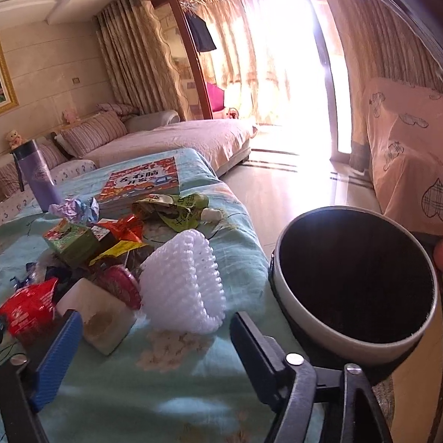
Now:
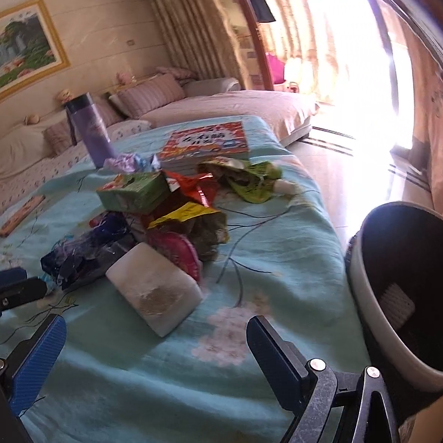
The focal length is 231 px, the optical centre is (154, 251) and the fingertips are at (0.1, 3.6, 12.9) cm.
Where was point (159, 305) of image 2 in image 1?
[99, 328]
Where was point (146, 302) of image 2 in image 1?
[88, 327]
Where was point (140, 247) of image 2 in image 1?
[82, 281]
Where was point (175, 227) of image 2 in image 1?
[111, 262]
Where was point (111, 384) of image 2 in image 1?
[71, 400]
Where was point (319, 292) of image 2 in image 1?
[242, 300]
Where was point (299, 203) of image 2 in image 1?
[223, 227]
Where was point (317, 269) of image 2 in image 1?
[240, 282]
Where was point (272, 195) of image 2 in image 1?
[200, 223]
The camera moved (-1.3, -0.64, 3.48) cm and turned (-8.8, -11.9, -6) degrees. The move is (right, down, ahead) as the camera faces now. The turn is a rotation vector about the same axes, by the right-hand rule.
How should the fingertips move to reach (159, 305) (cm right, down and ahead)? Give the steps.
Same point in image 1: (99, 328)
Lens distortion: too large to triangulate
Estimated depth ≈ 16.7 cm
Right of the camera = (x - centre x) × depth / focal length = (159 - 154) × 16.7 / 231 = 0.4 cm
Down from the camera = (y - centre y) × depth / focal length = (305 - 251) × 16.7 / 231 = 3.9 cm
From the fingertips = (right, down, depth) - fingertips = (0.4, 3.9, 16.7) - (0.1, 3.6, 12.9) = (0.3, 0.3, 3.8) cm
If I closed now, would that point be between the fingertips? no
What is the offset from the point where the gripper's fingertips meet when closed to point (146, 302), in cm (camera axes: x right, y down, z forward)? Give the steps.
Same point in image 1: (88, 327)
Lens distortion: too large to triangulate
Estimated depth ≈ 17.2 cm
Right of the camera = (x - centre x) × depth / focal length = (146 - 154) × 17.2 / 231 = -0.6 cm
Down from the camera = (y - centre y) × depth / focal length = (302 - 251) × 17.2 / 231 = 3.8 cm
From the fingertips = (right, down, depth) - fingertips = (-0.6, 3.8, 17.2) - (0.1, 3.6, 12.9) = (-0.7, 0.2, 4.3) cm
If I closed now, would that point be between the fingertips? no
